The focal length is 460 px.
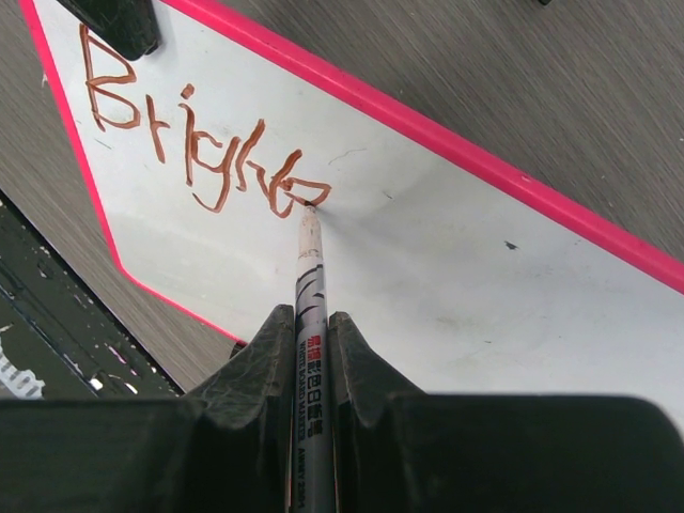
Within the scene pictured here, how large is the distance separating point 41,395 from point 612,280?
466 mm

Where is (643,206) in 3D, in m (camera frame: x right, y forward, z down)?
(0.225, 0.353, -0.037)

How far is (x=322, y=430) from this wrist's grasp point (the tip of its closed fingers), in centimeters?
4.6

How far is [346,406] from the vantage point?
7.3 cm

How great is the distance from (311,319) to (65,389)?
1.250 feet

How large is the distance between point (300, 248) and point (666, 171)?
0.32 m

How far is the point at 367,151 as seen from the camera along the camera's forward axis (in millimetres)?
144

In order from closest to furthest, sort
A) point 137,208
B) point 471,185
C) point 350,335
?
point 350,335
point 471,185
point 137,208

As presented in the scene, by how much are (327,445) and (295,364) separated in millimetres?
24

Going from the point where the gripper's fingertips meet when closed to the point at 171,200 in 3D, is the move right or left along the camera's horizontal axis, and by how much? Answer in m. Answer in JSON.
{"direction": "left", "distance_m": 0.075}

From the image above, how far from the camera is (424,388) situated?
27.3 cm

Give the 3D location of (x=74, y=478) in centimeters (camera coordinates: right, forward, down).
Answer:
(-1.8, 3.0, 1.5)

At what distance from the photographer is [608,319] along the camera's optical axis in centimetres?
15.8

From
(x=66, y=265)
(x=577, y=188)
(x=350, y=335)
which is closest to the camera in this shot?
(x=350, y=335)

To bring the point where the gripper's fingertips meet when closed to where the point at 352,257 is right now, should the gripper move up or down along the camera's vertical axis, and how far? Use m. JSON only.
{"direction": "up", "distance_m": 0.020}

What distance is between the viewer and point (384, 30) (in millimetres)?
340

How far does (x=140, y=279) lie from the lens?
34.3cm

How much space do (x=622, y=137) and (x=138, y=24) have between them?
1.112 ft

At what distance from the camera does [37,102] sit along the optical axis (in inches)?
14.34

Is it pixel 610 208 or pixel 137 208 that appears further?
pixel 610 208

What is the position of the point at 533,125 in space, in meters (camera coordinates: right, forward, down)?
(0.141, 0.347, -0.097)

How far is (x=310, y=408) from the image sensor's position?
0.372 ft

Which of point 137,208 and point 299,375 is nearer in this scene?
point 299,375

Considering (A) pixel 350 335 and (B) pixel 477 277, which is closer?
(A) pixel 350 335

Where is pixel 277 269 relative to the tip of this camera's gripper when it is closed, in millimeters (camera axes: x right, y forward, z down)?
(-24, 87, -13)

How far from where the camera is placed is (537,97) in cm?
34.3

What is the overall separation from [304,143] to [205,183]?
66 mm
